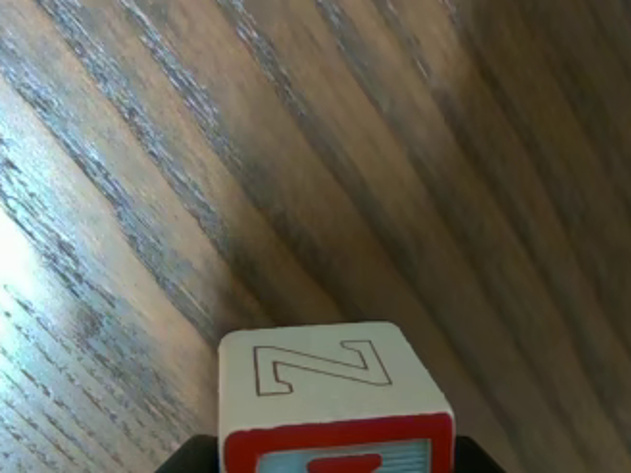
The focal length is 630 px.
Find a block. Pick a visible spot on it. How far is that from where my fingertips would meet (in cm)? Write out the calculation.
Where the fingertips would meet: at (320, 467), depth ≈ 9.5 cm
Block: at (335, 416), depth ≈ 7.8 cm
Ahead = object depth − fingertip depth = 7.8 − 9.5 = -1.7 cm
Right of the fingertips ≈ 0.2 cm
Down from the fingertips ≈ -1.3 cm
Distance = √(ahead² + right² + down²) = √((-1.7)² + 0.2² + (-1.3)²) = 2.1 cm
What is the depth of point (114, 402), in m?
0.104
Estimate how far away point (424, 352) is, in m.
0.112
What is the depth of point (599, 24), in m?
0.101
